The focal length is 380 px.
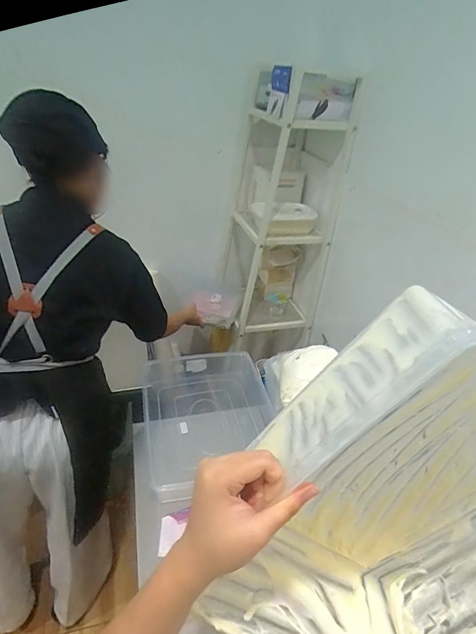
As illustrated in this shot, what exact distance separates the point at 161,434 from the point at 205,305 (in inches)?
25.85

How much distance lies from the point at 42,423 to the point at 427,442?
2.279 feet

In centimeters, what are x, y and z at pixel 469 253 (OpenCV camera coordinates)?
(72.9, -19.8, 120.0)

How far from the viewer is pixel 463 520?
0.449m

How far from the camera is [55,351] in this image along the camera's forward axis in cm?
77.5

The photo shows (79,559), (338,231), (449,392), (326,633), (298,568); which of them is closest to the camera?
(449,392)

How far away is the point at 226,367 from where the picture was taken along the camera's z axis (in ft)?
3.647

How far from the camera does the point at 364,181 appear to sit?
4.038ft

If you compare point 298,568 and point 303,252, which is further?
point 303,252

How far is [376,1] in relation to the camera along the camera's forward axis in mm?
1157

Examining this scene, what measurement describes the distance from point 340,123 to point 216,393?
2.989 feet

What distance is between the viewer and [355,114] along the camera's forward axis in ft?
3.829

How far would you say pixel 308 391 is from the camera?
14.61 inches

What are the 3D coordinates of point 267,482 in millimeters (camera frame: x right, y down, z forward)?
(23, 130, 297)

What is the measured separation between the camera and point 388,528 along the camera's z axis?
0.461 meters

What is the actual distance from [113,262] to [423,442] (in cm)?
68.0

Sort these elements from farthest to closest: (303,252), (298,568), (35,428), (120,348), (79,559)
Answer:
(303,252)
(79,559)
(120,348)
(35,428)
(298,568)

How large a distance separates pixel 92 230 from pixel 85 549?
943 mm

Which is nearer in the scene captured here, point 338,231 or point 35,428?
point 35,428

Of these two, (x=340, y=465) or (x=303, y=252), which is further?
(x=303, y=252)

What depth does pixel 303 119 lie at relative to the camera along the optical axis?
3.862ft

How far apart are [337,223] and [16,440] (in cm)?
112.3

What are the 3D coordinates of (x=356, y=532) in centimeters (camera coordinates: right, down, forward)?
(14.5, 26.5, 46.9)
